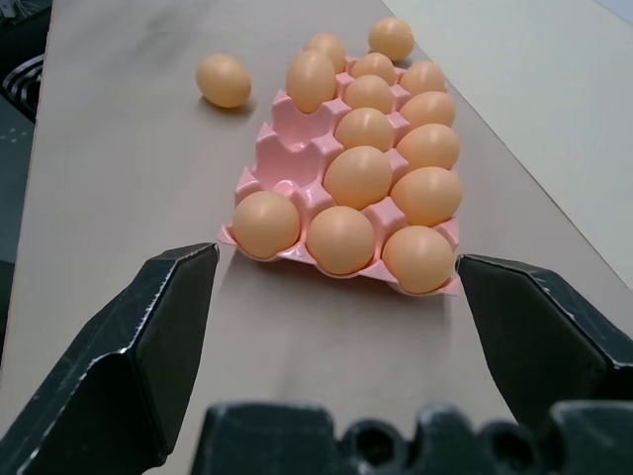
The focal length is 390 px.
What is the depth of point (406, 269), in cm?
20.5
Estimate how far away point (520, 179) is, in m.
0.31
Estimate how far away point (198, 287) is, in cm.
8.3
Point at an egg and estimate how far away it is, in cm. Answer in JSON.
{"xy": [223, 78], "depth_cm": 30.1}
